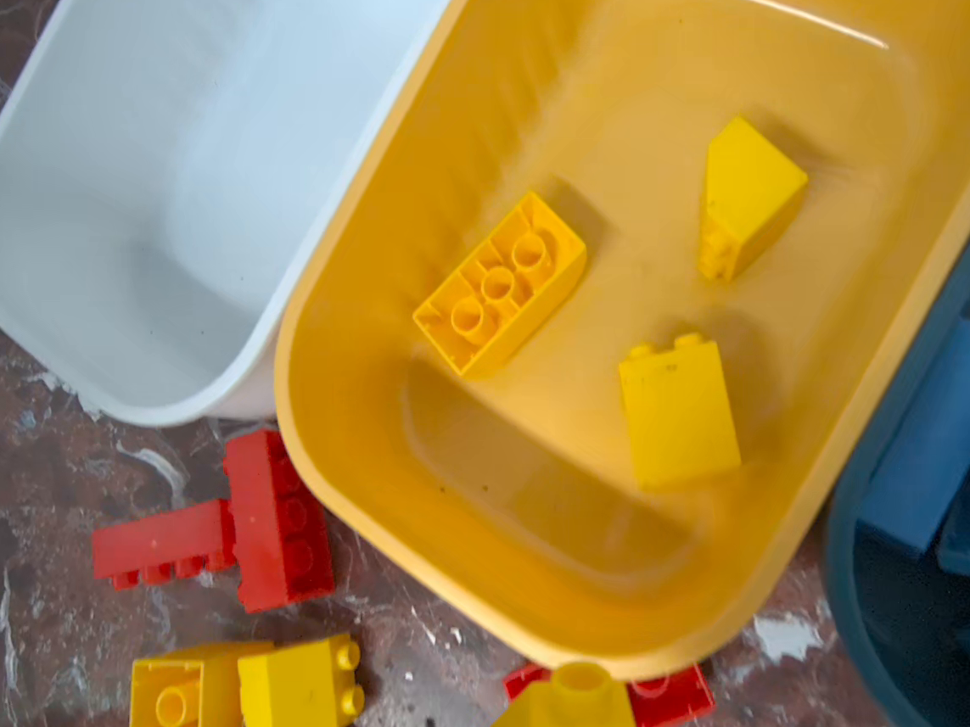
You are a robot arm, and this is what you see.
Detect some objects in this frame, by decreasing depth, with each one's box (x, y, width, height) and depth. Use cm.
1. red toy block: [92, 500, 144, 90]; 22.7 cm
2. red toy block: [224, 430, 111, 182]; 21.7 cm

